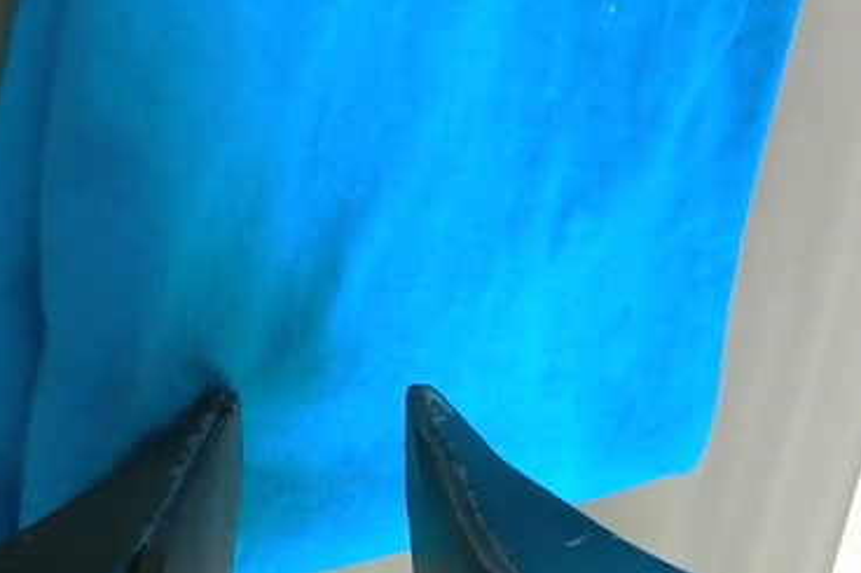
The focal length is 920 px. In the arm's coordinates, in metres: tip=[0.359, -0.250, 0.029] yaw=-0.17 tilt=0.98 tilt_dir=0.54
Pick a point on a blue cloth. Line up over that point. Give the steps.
Blue cloth: pixel (389, 83)
Going straight down, the gripper lands at: (279, 397)
Error right in the picture ≈ 0.020 m
Error up in the picture ≈ 0.051 m
Picture right, in the arm's axes = (cos(yaw), sin(yaw)) = (cos(-0.17), sin(-0.17)) = (0.986, -0.169)
Picture up, in the arm's axes = (-sin(yaw), cos(yaw)) = (0.169, 0.986)
Move = error right · picture right + error up · picture up = 0.020 · (0.986, -0.169) + 0.051 · (0.169, 0.986) = (0.028, 0.047) m
Target = tip + move = (0.359, -0.250) + (0.028, 0.047) = (0.387, -0.203) m
Length of the move = √(0.028² + 0.047²) = 0.055 m
Already lined up (within 0.02 m)? 0.055 ≥ 0.02, so no
